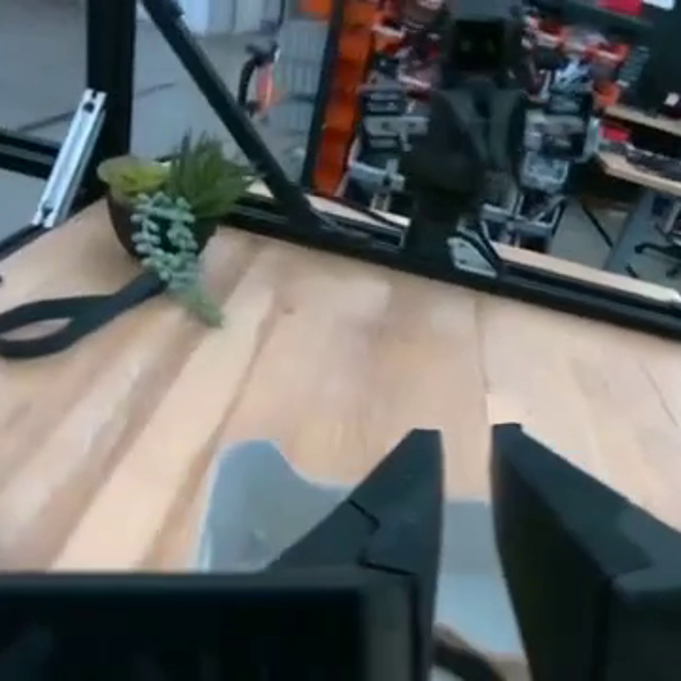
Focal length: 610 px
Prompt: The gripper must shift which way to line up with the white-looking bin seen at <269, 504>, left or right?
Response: left

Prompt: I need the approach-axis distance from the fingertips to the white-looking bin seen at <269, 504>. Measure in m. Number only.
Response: 0.156

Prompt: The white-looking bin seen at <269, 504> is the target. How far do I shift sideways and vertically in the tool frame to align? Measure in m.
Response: 0.077 to the left, 0.122 down

